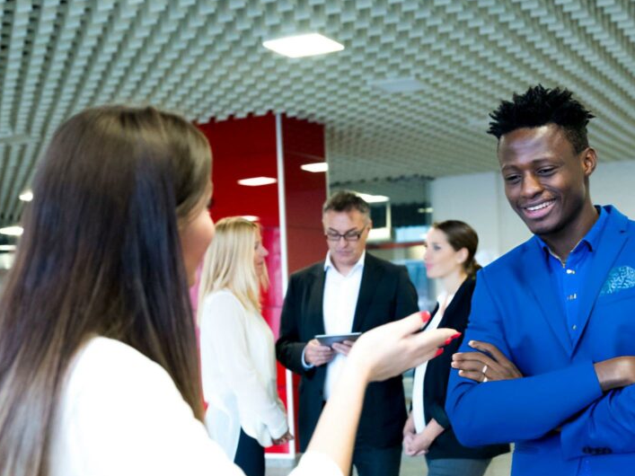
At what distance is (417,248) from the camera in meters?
12.7

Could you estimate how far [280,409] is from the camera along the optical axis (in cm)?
331

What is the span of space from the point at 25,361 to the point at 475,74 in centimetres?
589

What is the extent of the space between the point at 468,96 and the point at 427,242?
3.82 m

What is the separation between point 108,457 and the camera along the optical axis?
0.82 meters

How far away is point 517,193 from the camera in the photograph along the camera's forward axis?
5.61ft

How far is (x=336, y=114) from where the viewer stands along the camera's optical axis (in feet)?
25.5

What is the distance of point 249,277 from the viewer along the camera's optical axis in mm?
3355

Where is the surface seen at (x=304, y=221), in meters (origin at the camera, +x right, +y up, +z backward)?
(-0.11, 0.15, -7.75)

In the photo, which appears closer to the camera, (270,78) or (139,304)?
(139,304)

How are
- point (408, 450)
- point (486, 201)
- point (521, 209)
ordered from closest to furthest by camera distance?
point (521, 209), point (408, 450), point (486, 201)

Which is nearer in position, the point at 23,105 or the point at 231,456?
the point at 231,456

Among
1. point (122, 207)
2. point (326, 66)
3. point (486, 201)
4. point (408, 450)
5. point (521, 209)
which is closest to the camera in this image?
point (122, 207)

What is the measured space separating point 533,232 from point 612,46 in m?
4.48

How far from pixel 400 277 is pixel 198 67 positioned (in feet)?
9.94

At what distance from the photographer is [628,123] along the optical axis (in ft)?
28.5

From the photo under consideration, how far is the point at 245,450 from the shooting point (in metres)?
3.27

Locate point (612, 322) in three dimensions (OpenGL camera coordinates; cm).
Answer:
(55, -16, -155)

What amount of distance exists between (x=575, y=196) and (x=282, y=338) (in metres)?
2.09

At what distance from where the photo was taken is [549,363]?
1.63m

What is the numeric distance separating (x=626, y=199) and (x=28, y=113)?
7847 millimetres

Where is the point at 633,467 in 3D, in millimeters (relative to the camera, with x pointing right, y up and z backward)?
(560, -407, -1475)

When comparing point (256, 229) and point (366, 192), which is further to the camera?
point (366, 192)
